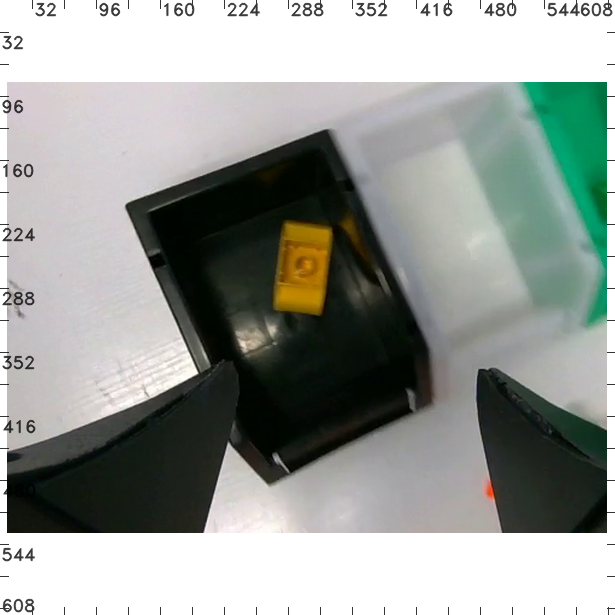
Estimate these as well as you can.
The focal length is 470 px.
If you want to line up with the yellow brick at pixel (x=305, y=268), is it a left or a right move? left
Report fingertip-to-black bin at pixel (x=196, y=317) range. approx. 141 millimetres
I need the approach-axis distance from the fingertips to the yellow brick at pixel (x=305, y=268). approx. 146 millimetres
